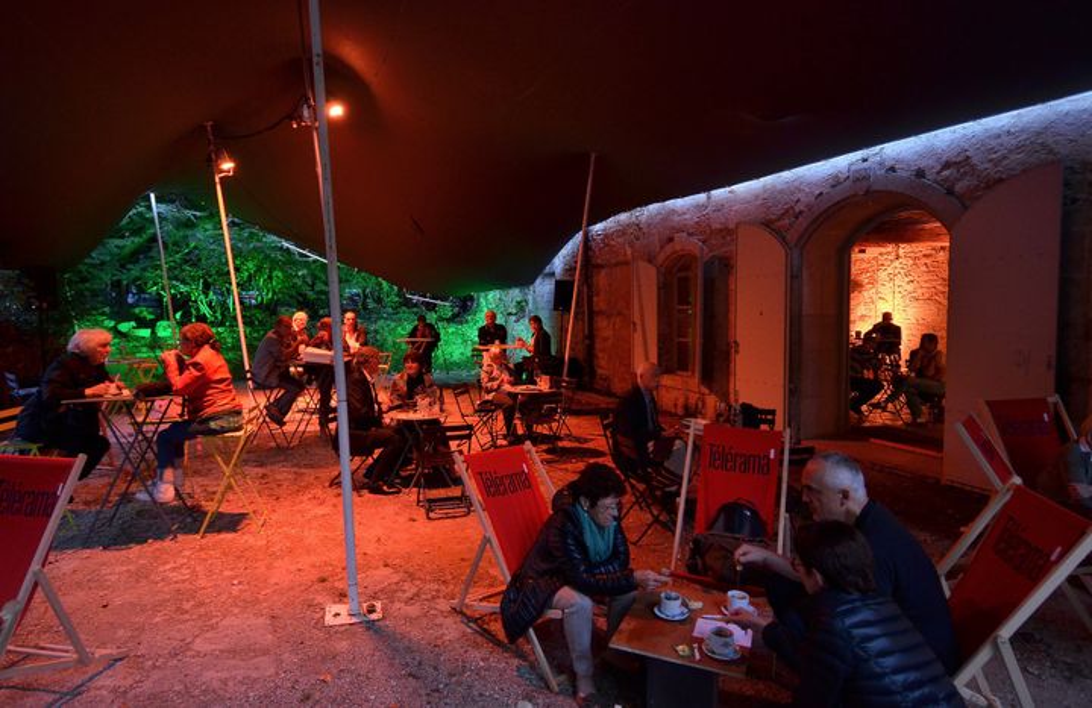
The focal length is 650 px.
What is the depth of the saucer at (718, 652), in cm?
233.2
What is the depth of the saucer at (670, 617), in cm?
267.6
